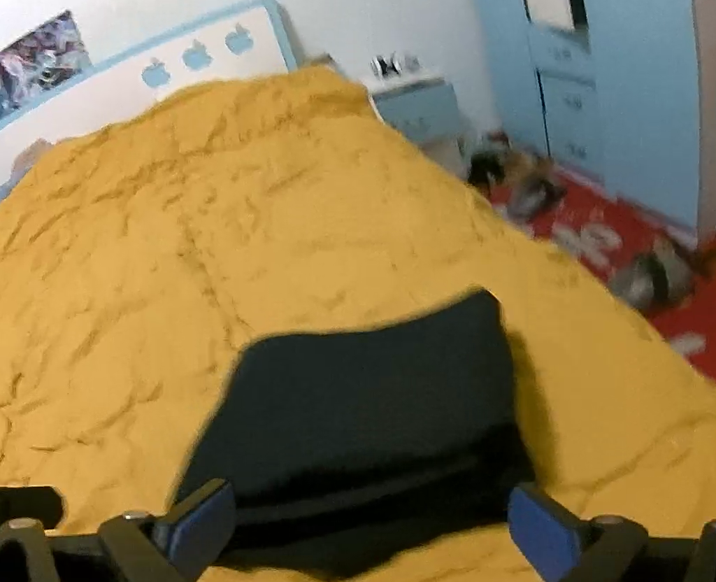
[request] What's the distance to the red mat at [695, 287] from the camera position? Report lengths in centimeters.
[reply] Close to 126.4 cm.
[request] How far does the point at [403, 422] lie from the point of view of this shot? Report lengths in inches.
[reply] That's 12.2 in.
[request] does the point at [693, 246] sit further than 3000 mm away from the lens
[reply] nope
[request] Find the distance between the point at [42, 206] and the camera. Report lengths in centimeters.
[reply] It's about 134.6 cm away.
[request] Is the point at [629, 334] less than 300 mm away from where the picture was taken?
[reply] nope
